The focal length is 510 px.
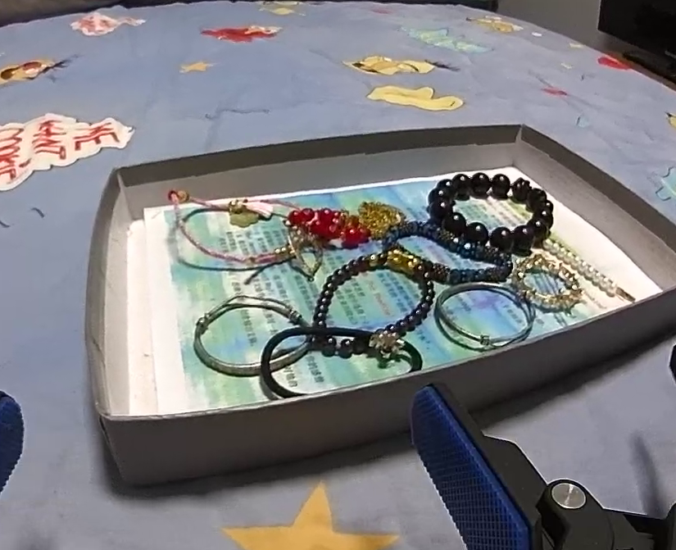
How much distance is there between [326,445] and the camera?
159mm

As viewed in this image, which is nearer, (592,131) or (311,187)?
(311,187)

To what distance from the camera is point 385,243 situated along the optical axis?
0.27 metres

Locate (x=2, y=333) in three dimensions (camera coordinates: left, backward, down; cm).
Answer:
(15.0, -19.2, 2.9)

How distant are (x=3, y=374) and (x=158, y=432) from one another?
9.7 cm

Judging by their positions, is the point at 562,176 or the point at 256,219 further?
the point at 562,176

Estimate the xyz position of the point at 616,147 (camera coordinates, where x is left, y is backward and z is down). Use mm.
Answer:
(-286, -440, -119)

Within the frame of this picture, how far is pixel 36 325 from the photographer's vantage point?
0.656 ft

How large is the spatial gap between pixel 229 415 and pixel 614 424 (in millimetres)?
156

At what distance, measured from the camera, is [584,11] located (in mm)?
1602

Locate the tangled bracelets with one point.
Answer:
(367,263)

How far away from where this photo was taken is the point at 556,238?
0.29 meters

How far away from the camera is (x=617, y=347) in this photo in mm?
200

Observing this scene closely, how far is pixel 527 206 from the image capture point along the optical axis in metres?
0.32

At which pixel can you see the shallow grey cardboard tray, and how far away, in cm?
(138, 435), 13.0 cm

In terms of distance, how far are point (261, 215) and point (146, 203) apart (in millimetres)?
70

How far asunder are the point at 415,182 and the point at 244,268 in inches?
5.77

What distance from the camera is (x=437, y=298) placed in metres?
0.23

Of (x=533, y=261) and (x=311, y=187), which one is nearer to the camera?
(x=533, y=261)
